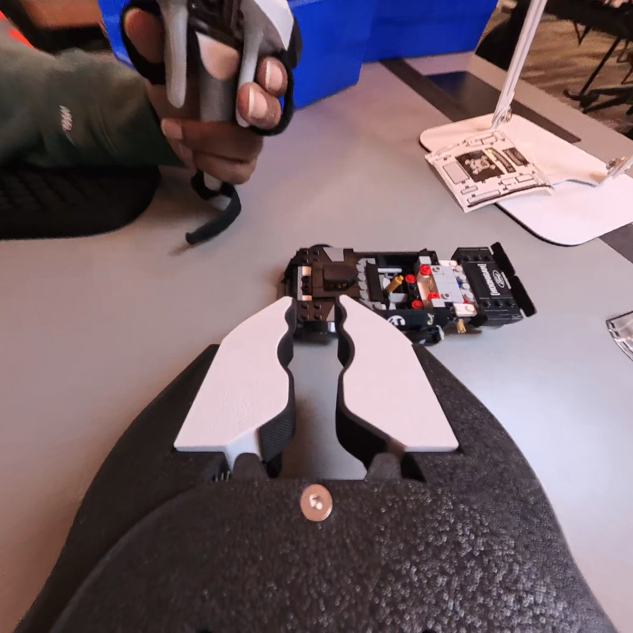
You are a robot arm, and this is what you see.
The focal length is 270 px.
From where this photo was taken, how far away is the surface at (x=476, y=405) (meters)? Roughly 0.073 meters.
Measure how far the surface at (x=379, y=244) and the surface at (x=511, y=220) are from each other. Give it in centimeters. Roughly 13.9 centimeters.
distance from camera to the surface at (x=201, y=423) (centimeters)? Roughly 6.8 centimeters.
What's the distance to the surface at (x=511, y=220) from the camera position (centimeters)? Roughly 26.2 centimeters.
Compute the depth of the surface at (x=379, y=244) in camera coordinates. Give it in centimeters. Roughly 24.3 centimeters.
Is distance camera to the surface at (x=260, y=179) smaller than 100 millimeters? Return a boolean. False
